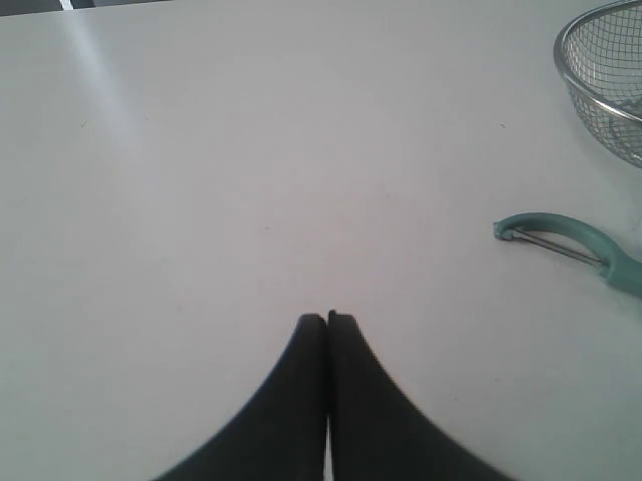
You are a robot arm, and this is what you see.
Estimate the depth separation of the point at 148,151 relative to the point at 287,272. Give it in m. -> 0.111
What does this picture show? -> A mostly bare white surface is seen from above a dark gripper, with a green-handled tool like a peeler and part of a wire mesh strainer at the right edge.
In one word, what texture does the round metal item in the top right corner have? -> Mesh
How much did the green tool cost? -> The photo doesn't show what it cost, so I can't tell.
